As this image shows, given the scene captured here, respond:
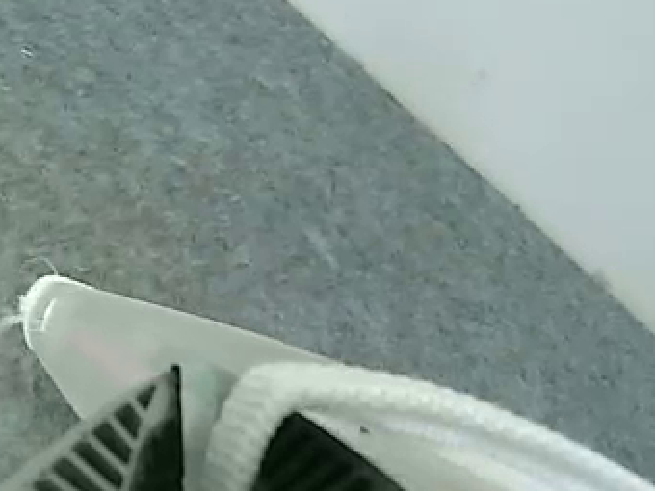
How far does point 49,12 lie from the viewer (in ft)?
1.18

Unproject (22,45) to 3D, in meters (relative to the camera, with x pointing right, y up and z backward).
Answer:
(-0.120, 0.079, -0.344)

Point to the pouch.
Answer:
(103, 339)

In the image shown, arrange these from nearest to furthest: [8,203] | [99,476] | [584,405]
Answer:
[99,476]
[8,203]
[584,405]

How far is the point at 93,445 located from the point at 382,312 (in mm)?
278

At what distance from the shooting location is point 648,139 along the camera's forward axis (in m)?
0.44

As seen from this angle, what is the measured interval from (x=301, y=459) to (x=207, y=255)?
239 millimetres

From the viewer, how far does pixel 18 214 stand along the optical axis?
0.31 meters

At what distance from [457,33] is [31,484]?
38.9 cm

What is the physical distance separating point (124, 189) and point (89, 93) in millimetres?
45

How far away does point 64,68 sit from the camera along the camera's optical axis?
0.35m

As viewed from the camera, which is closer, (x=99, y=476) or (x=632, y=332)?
(x=99, y=476)

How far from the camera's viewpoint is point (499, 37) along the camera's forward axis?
1.457 feet

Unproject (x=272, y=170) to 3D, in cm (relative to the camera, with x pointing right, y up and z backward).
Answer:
(-2.4, 3.3, -38.7)

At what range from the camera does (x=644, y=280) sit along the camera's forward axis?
1.590ft

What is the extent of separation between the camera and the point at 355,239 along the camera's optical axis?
1.298 feet

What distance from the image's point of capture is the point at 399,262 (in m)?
0.40
